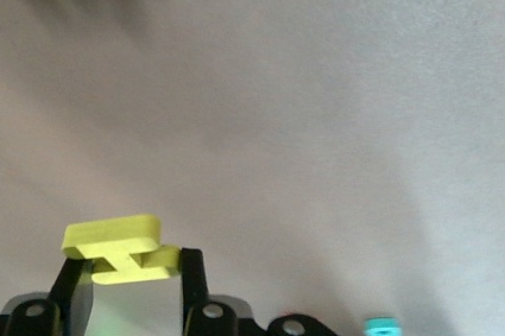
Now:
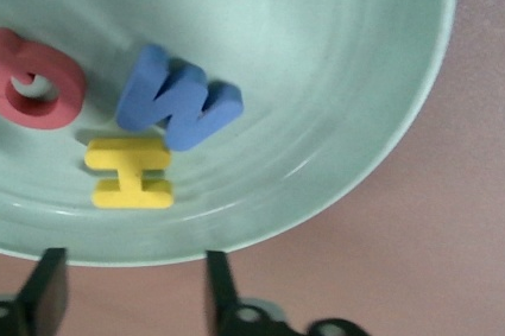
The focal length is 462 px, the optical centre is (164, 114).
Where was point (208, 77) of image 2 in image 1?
out of view
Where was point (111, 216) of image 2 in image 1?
out of view
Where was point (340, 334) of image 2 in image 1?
on the gripper
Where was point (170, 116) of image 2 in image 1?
out of view
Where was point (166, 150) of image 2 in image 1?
out of view
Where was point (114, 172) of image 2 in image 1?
out of view
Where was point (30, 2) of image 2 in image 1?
out of view
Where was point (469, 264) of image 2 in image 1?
[221, 53]
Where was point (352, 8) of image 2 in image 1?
out of view
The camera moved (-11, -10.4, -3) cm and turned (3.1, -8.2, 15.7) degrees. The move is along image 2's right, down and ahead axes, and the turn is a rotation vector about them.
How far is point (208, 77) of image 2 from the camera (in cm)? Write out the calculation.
Same point in image 1: out of view, so can't triangulate
Depth by eye ≈ 15.4 cm
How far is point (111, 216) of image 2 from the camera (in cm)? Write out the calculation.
Same point in image 1: out of view, so can't triangulate
Depth by eye ≈ 19.7 cm
